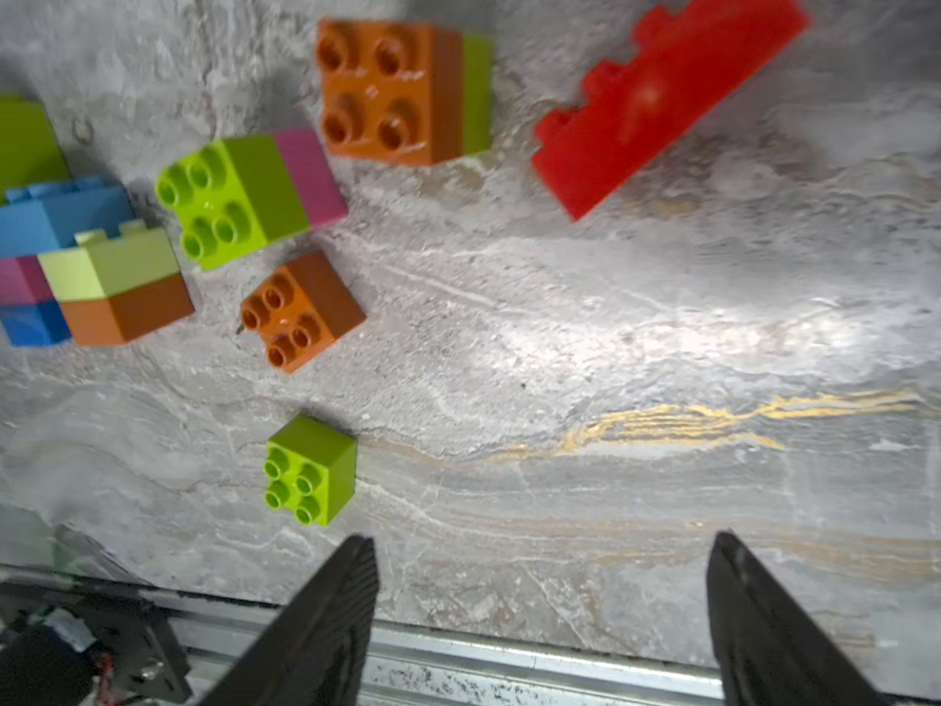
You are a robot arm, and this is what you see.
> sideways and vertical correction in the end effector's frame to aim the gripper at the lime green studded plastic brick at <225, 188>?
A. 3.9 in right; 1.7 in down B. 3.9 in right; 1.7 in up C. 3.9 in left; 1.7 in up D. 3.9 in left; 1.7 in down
C
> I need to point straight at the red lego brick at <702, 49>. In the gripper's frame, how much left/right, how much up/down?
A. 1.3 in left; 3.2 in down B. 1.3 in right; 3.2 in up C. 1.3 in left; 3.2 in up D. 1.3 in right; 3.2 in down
B
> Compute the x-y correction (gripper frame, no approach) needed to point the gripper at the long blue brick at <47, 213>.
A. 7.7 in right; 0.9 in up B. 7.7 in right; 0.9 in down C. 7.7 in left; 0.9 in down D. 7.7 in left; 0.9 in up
D
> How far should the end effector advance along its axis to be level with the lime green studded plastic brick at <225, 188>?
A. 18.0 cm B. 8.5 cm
B
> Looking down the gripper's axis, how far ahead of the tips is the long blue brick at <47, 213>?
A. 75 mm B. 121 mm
B
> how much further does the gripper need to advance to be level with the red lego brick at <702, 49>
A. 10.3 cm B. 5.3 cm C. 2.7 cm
B
